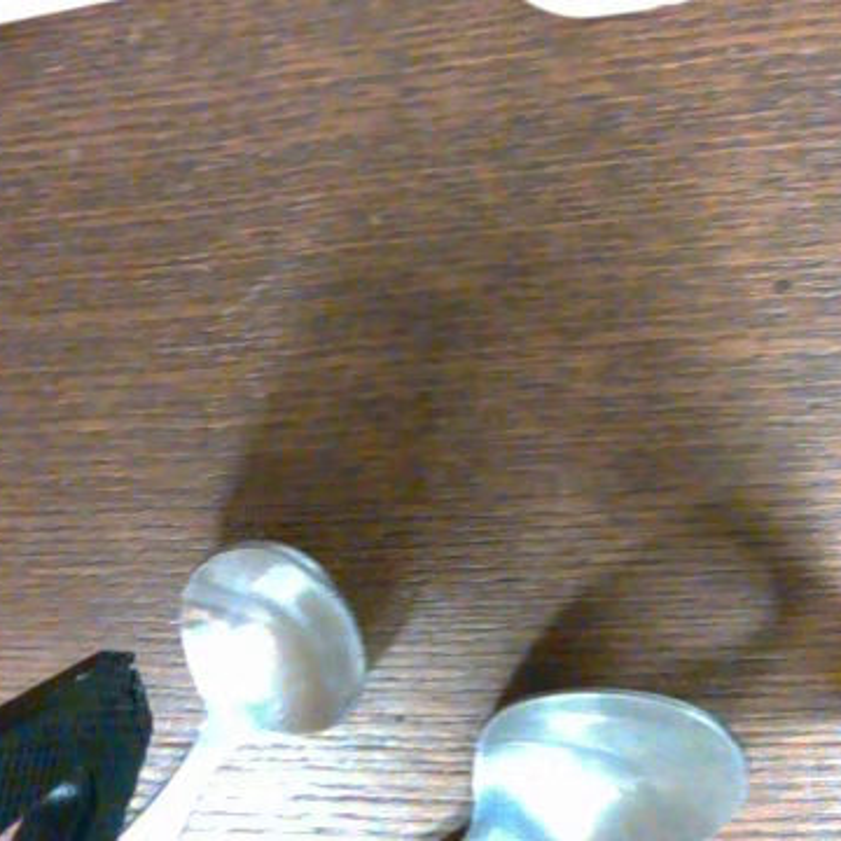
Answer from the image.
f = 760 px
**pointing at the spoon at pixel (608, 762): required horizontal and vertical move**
right 1.3 cm / down 0.6 cm

